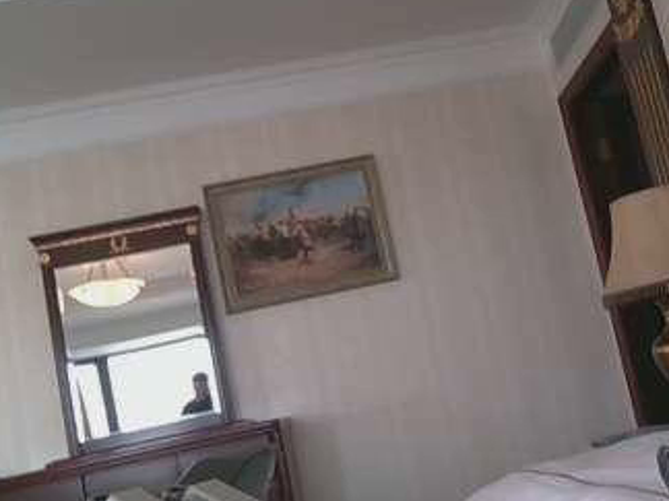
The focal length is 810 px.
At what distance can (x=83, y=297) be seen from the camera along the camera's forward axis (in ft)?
11.643

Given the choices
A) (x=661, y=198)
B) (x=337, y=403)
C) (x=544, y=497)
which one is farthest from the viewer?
(x=337, y=403)

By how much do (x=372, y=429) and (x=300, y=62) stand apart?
65.52 inches

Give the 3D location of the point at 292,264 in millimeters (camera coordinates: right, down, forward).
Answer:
(-174, 66, 3586)

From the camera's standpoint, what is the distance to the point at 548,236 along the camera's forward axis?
11.760ft

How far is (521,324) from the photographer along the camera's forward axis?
3.514m

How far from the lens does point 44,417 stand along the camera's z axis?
11.419ft

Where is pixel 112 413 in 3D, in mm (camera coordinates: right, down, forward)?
(-907, 680, 3459)

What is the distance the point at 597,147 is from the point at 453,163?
64.6 cm

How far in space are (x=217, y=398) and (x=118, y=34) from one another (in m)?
1.502

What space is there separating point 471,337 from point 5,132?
2225mm

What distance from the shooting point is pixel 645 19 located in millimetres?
2590

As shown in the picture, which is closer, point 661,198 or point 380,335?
point 661,198

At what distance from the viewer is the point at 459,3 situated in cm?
342.3

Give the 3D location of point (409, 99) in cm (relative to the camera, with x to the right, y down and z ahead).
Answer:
(35.4, -68.9, 372.4)

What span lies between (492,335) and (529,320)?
0.589ft

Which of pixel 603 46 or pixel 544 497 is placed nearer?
pixel 544 497

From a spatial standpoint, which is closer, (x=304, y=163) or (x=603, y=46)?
(x=603, y=46)

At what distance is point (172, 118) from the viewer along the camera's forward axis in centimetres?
372.6

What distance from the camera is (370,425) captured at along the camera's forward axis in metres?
3.451

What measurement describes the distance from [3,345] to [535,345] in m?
2.261

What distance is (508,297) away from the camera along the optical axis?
3.538 metres

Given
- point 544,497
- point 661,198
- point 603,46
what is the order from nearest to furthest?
point 544,497 → point 661,198 → point 603,46
